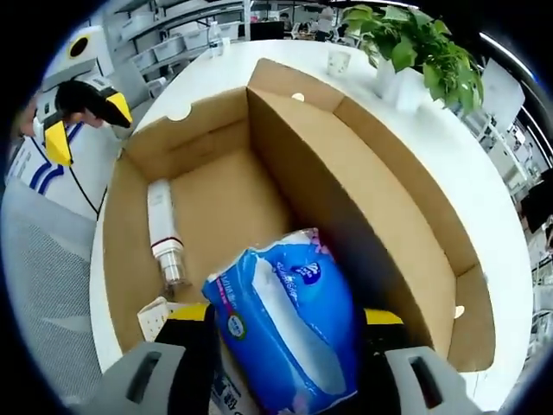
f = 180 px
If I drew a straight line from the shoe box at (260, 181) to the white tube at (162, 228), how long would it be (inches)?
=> About 4.6 inches, straight-line.
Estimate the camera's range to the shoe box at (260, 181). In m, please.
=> I'd say 0.202 metres.
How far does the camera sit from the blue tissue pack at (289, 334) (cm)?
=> Depth: 8.5 centimetres.
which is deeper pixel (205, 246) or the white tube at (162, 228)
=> Pixel (205, 246), it's more distant.
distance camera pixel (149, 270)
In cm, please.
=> That's 12.2 centimetres.
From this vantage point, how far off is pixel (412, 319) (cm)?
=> Somewhere near 7.1 centimetres.
